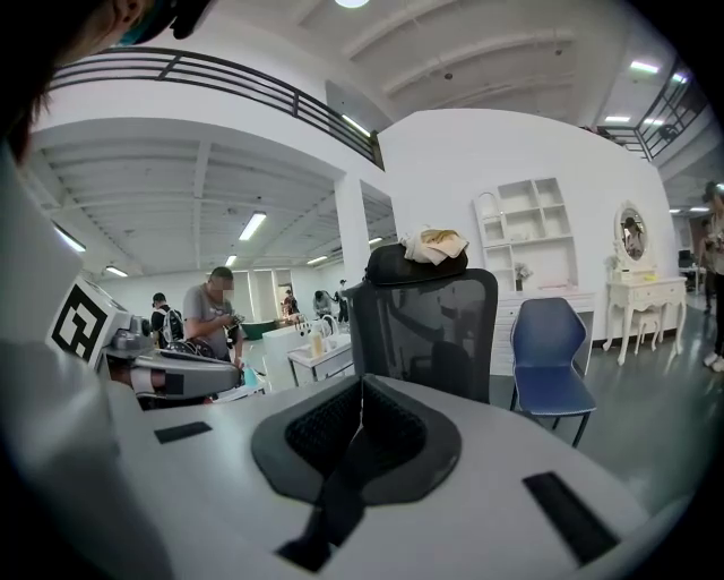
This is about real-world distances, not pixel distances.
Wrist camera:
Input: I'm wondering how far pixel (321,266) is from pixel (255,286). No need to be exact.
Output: 2.5 meters
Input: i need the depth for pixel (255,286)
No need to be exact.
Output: 5.4 meters
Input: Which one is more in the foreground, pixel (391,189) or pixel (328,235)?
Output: Pixel (391,189)
